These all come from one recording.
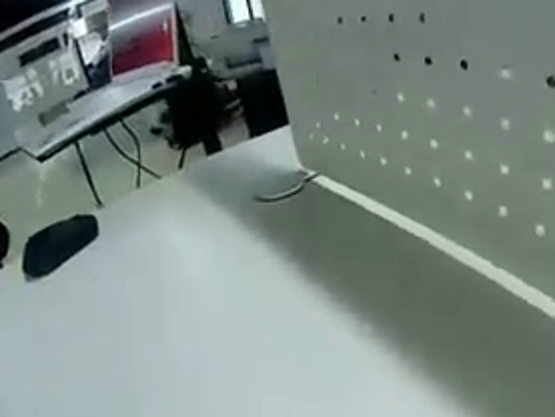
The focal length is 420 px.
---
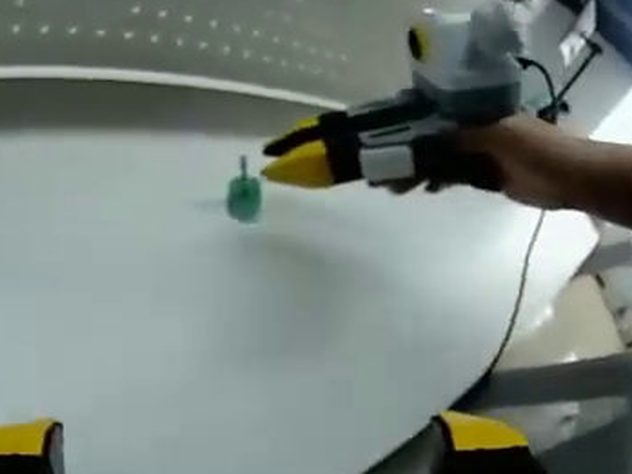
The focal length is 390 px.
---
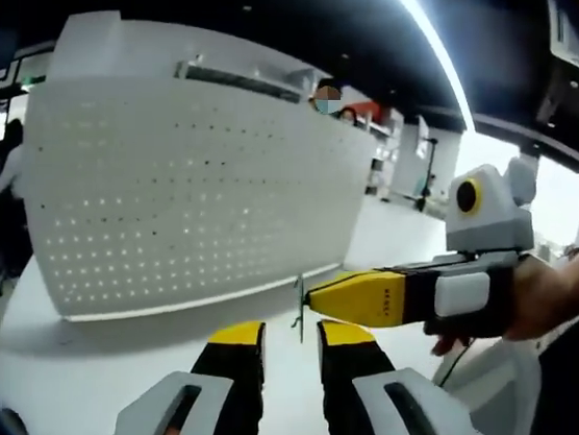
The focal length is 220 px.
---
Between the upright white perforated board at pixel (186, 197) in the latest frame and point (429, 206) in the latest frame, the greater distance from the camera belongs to point (429, 206) in the latest frame.
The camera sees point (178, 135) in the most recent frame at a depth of 26 cm.
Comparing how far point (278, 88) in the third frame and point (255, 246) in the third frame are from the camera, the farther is point (278, 88) in the third frame.
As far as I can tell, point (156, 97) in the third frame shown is 22 cm from the camera.
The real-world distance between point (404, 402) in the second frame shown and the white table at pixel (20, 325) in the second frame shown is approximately 26 cm.
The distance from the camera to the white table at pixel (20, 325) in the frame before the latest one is 15 cm.
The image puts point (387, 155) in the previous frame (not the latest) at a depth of 23 cm.
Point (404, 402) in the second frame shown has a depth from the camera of 26 cm.
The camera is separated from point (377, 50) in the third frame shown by 233 cm.
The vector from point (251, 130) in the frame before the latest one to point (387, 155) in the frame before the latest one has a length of 19 cm.
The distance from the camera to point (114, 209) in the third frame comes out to 23 cm.
